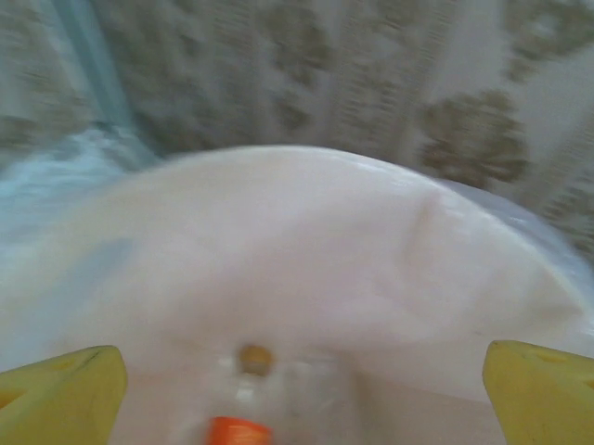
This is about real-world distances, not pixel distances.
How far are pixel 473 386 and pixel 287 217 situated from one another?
15.1 cm

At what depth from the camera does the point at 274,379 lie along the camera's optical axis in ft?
1.163

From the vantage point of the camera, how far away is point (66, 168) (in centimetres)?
54.5

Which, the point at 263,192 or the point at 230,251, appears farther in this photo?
the point at 230,251

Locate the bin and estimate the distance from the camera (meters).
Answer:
(325, 250), 0.241 meters

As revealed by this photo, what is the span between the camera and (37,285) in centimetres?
15.4

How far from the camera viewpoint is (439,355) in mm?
238

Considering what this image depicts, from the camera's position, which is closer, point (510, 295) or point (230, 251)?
point (510, 295)

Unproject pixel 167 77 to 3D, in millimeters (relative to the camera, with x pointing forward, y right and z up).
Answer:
(426, -156, 172)

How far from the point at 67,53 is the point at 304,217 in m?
0.529

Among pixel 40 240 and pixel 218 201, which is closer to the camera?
pixel 40 240

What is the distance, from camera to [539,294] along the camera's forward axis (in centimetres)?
16.3

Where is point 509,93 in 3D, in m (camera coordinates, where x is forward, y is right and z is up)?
(0.178, 0.104, 0.064)

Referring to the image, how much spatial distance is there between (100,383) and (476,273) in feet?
0.569

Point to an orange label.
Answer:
(238, 433)

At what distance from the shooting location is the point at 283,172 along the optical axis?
19.9cm

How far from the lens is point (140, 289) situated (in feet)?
0.704

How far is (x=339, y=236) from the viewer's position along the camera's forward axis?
0.229 metres
